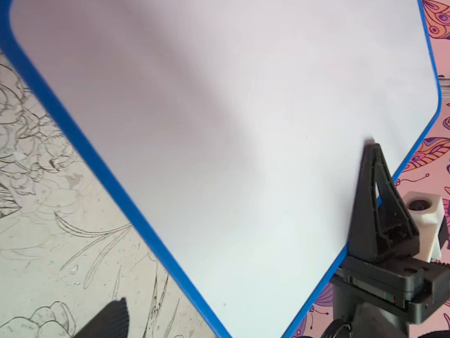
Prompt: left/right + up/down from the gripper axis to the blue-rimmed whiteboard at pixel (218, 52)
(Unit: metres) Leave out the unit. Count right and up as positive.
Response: -0.011, 0.073

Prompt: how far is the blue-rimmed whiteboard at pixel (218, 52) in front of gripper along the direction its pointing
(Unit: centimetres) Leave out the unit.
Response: 7.4

